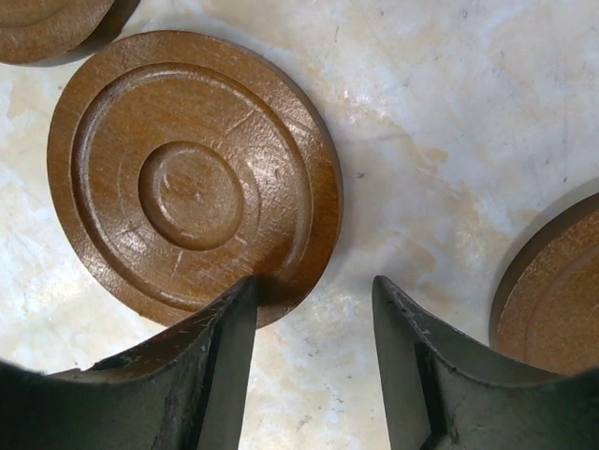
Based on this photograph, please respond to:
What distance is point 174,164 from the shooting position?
0.147 m

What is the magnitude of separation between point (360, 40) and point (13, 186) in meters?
0.152

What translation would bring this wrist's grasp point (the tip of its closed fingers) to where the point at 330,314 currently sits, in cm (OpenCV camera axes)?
(0.7, 1.4, 1.0)

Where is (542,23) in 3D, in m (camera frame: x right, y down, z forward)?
(0.069, -0.057, 0.110)

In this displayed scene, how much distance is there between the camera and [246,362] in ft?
0.397

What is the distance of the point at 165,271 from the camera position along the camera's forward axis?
0.161 m

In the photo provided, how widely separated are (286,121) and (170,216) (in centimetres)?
5.8

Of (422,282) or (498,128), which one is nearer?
(498,128)

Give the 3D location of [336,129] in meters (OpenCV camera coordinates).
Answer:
(0.013, -0.032, 0.134)

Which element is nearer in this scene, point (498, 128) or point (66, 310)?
point (498, 128)

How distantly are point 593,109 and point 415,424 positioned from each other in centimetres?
10.4

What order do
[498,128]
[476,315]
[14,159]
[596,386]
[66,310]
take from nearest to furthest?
1. [596,386]
2. [498,128]
3. [476,315]
4. [14,159]
5. [66,310]

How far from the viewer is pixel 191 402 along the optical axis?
0.229 ft

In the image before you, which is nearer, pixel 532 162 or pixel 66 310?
pixel 532 162

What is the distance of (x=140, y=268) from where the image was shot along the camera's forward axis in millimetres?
162

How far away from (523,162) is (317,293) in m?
0.085

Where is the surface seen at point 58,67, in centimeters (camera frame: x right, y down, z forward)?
(-8.7, -5.7, 15.2)

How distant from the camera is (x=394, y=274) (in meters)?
0.146

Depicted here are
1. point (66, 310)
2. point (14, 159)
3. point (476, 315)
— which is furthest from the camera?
point (66, 310)

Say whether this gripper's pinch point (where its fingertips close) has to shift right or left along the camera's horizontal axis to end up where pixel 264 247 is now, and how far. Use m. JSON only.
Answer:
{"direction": "left", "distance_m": 0.018}

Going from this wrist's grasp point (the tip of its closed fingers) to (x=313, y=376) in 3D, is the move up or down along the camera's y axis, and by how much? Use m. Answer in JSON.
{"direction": "down", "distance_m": 0.042}

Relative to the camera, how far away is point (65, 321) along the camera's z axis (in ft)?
0.635

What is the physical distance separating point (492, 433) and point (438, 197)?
0.092 m

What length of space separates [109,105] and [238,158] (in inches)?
1.90

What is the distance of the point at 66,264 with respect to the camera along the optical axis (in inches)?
7.16

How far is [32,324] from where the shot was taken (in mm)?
200

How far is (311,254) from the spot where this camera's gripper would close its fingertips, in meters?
0.013
